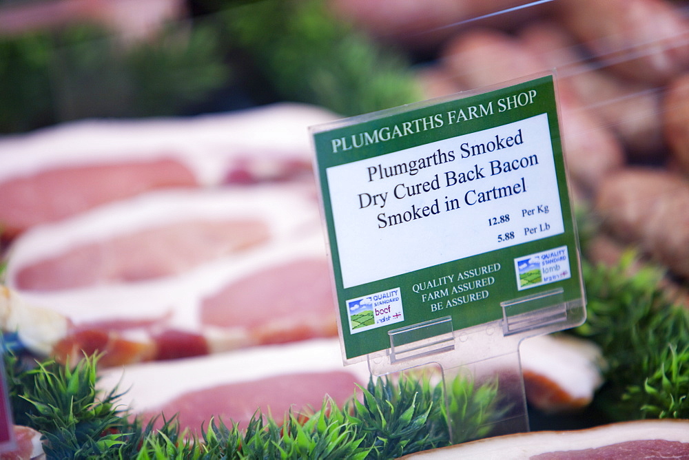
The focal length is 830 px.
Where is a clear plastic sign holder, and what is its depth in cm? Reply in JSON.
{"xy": [499, 273], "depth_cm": 31.1}
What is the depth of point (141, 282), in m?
0.442
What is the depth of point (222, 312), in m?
0.412
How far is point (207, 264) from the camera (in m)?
0.453
